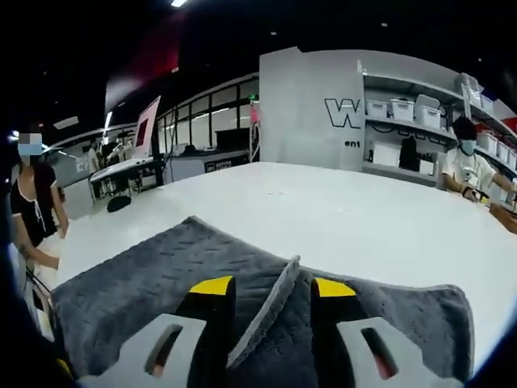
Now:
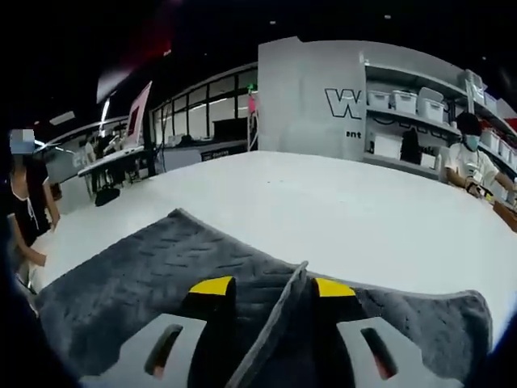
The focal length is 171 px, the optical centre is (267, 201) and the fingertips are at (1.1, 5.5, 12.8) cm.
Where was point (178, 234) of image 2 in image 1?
[193, 237]
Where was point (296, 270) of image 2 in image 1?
[290, 263]
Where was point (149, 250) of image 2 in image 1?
[169, 251]
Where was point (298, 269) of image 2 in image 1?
[291, 262]
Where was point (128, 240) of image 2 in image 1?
[148, 242]
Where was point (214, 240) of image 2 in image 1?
[224, 242]
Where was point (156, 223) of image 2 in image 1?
[173, 228]
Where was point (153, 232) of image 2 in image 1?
[170, 236]
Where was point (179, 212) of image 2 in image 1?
[193, 219]
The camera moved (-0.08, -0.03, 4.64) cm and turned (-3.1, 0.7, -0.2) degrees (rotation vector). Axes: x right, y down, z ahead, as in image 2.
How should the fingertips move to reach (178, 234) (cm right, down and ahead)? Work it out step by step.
Same point in image 1: (193, 237)
Lens distortion: too large to triangulate
Estimated depth ≈ 20.5 cm
Right of the camera ≈ -12.1 cm
Down from the camera ≈ 4.4 cm
Offset = (right, down, depth) − fingertips = (-12.1, 4.4, 20.5) − (1.1, 5.5, 12.8) = (-13.2, -1.1, 7.7) cm
Would closing now pinch that exact spot? no
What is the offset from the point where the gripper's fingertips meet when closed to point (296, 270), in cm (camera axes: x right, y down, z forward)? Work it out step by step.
Same point in image 1: (290, 263)
Lens distortion: small
Corrected for the turn = (290, 263) rotated by (3.1, -0.7, 0.2) degrees = (287, 253)
Shift in y = 253 − 270 = -17 px
Pixels from centre = 253 − 201 = 52 px
Depth = (focal length × move down − pixels from centre × move ahead) / shift = (171 × (-0.03) − 52 × 4.64) / (-17) = (-5.13 − 241.28) / (-17) = -246.41 / (-17) = 14.5 cm
Right of the camera ≈ 2.7 cm
Down from the camera ≈ 6.3 cm
Offset = (right, down, depth) − fingertips = (2.7, 6.3, 14.5) − (1.1, 5.5, 12.8) = (1.6, 0.8, 1.7) cm
Would closing now pinch that exact spot? no
